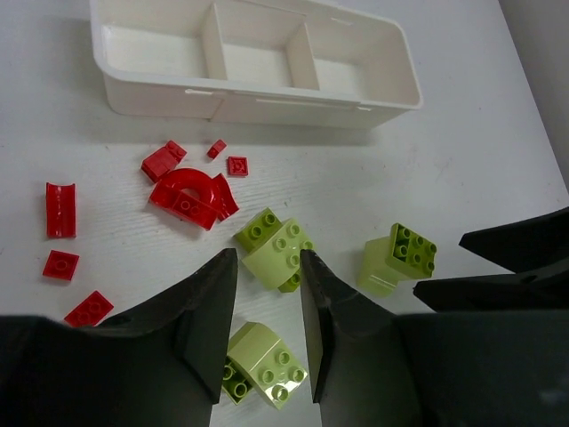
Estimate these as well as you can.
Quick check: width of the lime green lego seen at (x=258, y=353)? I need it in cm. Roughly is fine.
roughly 3 cm
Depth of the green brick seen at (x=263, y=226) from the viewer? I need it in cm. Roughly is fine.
roughly 27 cm
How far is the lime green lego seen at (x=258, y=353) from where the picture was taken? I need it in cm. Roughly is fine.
roughly 23 cm
